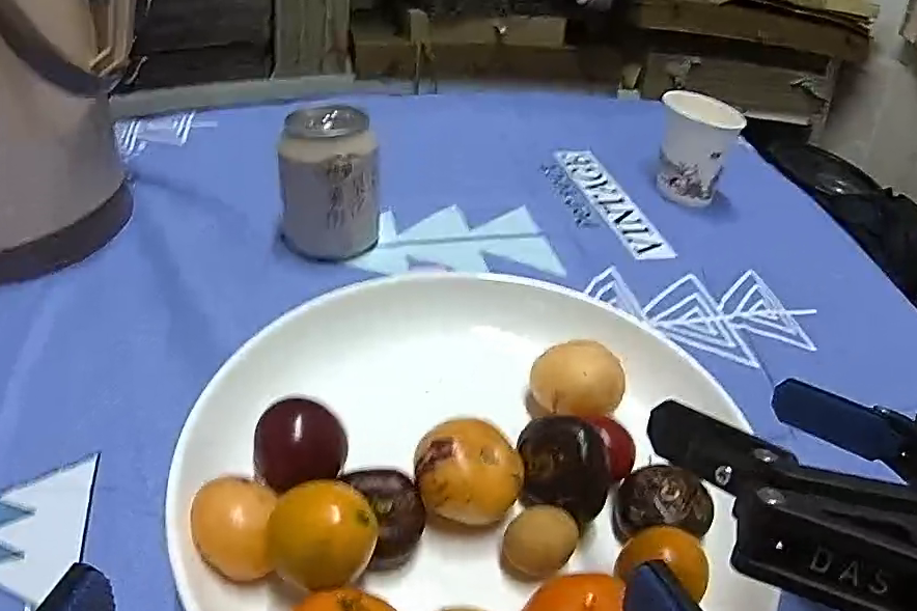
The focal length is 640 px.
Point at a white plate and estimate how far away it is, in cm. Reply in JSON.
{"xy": [410, 353], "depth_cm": 32.7}
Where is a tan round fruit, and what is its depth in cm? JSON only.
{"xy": [577, 377], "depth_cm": 27.8}
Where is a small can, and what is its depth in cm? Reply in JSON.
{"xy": [329, 147], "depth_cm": 35.8}
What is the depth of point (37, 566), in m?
0.25
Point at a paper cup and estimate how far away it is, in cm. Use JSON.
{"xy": [704, 129], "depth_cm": 42.2}
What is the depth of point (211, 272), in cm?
40.4
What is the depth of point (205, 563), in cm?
22.8
